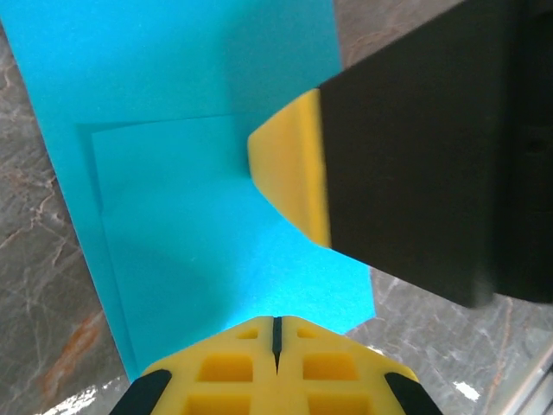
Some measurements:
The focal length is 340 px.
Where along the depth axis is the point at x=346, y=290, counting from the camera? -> Somewhere near 13.4 centimetres.
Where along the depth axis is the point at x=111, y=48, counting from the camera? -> Somewhere near 8.5 centimetres.
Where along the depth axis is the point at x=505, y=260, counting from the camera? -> Somewhere near 6.6 centimetres.
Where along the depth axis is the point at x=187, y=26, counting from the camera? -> Somewhere near 9.3 centimetres.
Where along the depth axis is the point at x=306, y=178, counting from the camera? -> Somewhere near 7.5 centimetres.
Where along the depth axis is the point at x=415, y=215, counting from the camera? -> Somewhere near 6.6 centimetres.
